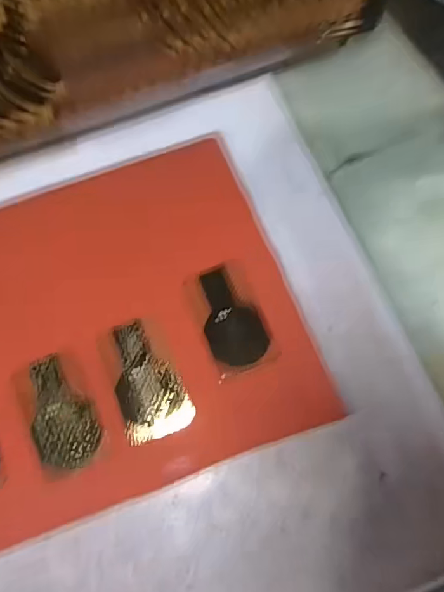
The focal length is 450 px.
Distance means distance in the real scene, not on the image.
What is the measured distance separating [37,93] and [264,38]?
199 mm

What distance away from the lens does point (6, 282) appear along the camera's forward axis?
0.364 metres

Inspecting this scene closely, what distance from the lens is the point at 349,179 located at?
40.3 centimetres

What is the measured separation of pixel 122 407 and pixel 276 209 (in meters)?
0.208

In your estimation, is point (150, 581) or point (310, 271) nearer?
point (150, 581)

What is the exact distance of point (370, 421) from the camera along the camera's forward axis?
33.7 centimetres

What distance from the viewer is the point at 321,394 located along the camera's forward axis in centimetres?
34.0

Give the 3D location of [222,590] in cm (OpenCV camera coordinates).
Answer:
(0.1, 20.0, 30.4)

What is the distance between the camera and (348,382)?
345 mm

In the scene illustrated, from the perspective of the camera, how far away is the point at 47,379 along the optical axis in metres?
0.343

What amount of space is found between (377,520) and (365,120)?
344 mm

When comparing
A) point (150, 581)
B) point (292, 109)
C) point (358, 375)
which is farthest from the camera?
point (292, 109)

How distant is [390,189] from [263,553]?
31.1cm

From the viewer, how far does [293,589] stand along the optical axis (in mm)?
301

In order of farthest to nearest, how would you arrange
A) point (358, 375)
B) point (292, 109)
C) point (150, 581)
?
point (292, 109)
point (358, 375)
point (150, 581)

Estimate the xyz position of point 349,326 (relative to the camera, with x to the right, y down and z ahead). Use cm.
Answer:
(10.2, 2.4, 35.8)

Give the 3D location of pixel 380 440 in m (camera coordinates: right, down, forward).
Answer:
(0.118, 0.107, 0.333)

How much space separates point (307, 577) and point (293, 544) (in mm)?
21

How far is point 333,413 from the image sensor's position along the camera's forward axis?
33.8 centimetres

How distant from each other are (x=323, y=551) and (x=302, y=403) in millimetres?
100

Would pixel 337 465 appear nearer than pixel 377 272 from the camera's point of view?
Yes

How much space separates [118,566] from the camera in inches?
12.24
